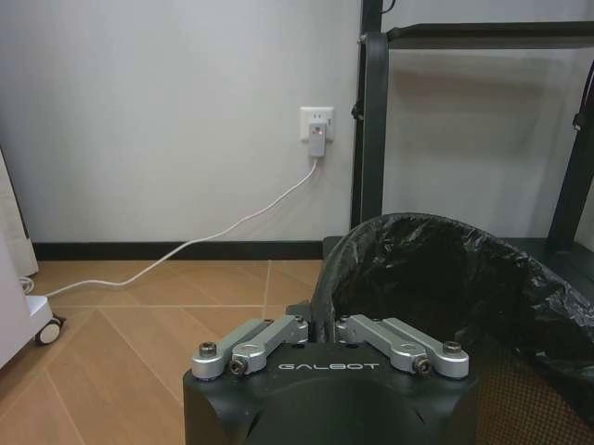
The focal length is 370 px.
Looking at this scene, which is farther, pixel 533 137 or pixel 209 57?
pixel 533 137

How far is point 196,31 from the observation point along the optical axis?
2.810 feet

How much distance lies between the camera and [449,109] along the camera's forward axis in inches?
36.63

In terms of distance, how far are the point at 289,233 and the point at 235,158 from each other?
26.1 cm

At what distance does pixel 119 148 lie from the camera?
0.965m

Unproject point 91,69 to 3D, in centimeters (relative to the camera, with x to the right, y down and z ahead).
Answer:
(-50.7, -39.0, 88.8)

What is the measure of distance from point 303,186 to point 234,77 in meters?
0.329

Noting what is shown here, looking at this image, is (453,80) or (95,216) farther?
(95,216)

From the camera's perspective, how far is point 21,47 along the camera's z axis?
2.844ft

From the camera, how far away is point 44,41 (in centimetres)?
86.2

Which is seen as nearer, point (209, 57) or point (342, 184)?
point (209, 57)

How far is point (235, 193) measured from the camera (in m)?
1.015

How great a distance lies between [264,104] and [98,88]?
0.413 m

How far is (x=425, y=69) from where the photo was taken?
0.892 m

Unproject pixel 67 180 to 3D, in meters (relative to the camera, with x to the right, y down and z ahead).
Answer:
(-0.635, -0.133, 0.998)

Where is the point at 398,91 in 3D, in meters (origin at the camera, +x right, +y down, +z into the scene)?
(0.252, -0.345, 0.913)

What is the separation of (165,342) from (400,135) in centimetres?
75.3

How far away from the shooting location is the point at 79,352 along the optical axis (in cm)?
72.7

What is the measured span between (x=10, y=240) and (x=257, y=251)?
0.624m

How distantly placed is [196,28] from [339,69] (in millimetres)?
351

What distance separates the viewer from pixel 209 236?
1.066 m
